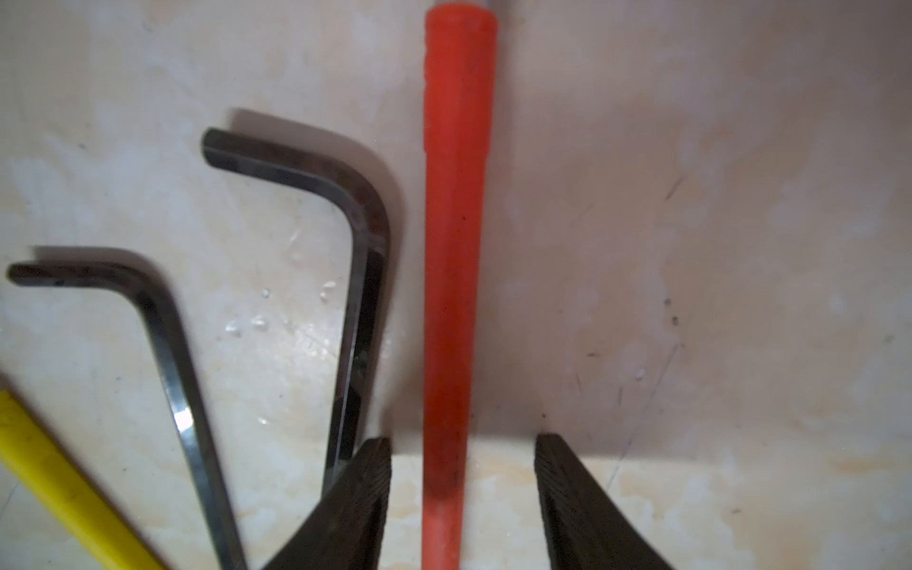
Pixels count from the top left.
The horizontal offset in the image from the tool tip to the black hex key at <365, 296> is 0.025 meters left.
Measured from the camera, the red hex key at <456, 247> is 0.073 meters away.
In the wrist view, the vertical jog that puts the tool tip in line with the black hex key at <365, 296> is 0.046 meters up.
Along the tool axis, the black hex key at <365, 296> sits beyond the tool tip by 0.012 meters.
